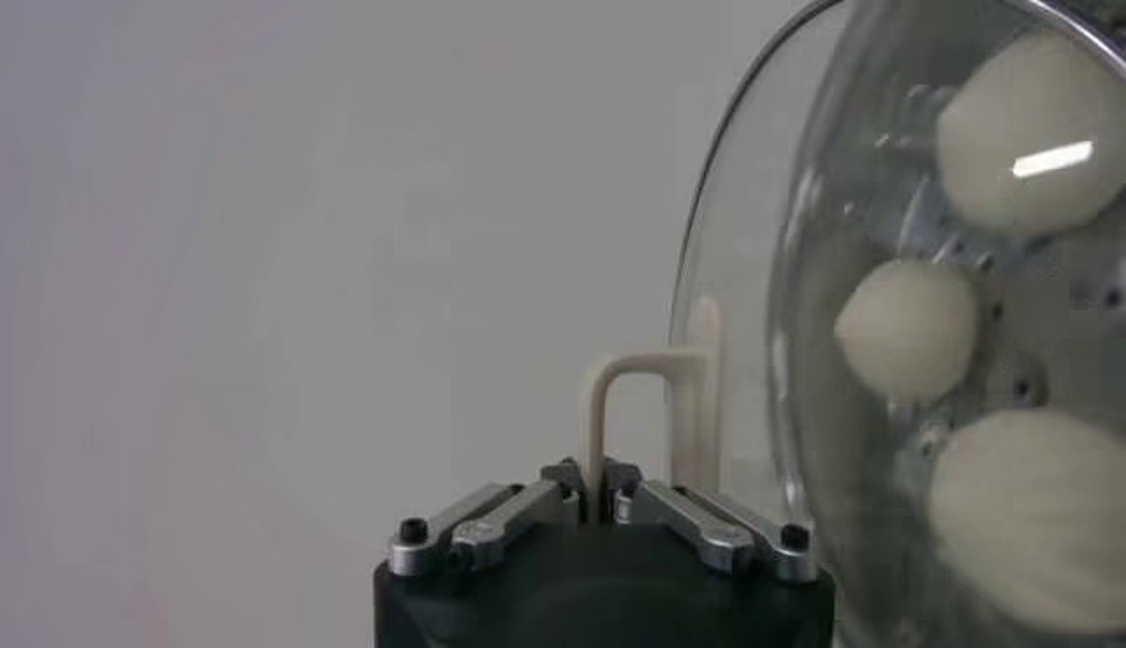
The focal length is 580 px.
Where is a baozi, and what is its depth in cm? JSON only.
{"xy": [906, 324], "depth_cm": 27.5}
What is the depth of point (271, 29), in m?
0.524
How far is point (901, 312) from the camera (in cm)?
27.9
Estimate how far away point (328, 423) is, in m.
0.518
